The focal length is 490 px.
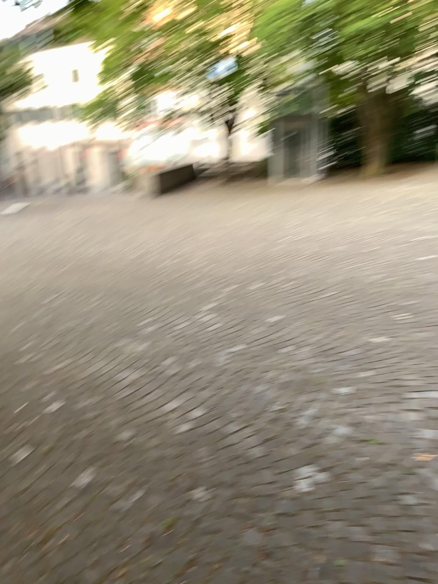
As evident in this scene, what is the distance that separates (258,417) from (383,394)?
2.64 feet

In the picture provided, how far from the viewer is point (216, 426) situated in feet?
9.59

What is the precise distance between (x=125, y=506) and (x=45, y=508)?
1.37 ft

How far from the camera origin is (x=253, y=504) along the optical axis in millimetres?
2281

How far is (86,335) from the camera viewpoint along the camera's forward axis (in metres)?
4.63

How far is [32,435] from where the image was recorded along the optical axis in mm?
3062

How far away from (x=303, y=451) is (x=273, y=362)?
113 cm

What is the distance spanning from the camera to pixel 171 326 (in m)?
4.70

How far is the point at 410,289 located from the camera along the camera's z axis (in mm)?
4953

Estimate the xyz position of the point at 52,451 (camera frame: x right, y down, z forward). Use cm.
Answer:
(-99, 95, 287)

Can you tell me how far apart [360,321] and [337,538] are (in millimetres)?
2492

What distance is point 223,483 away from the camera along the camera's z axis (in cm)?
244

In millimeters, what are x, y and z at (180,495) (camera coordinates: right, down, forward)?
(-196, 1009, 2395)

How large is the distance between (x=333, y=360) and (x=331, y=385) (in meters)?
0.40

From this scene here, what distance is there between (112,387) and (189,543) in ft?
5.35

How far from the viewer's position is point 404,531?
2047mm

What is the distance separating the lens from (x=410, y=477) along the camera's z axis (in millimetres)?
2332

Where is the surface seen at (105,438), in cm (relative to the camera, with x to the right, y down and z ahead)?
(-70, 89, 294)
